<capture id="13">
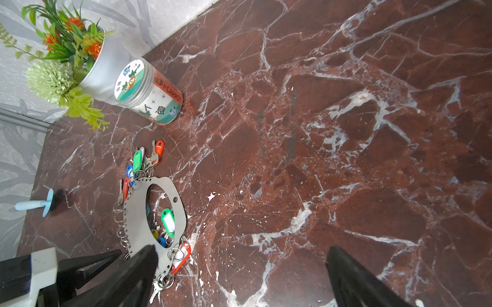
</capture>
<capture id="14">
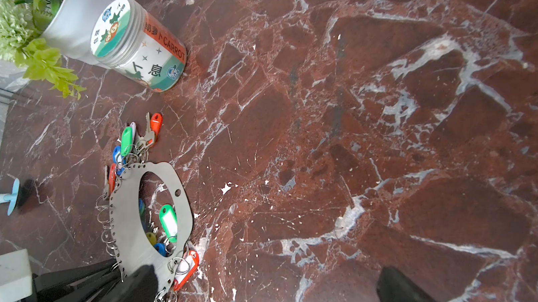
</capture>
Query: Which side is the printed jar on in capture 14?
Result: left
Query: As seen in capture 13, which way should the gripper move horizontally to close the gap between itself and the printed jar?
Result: left
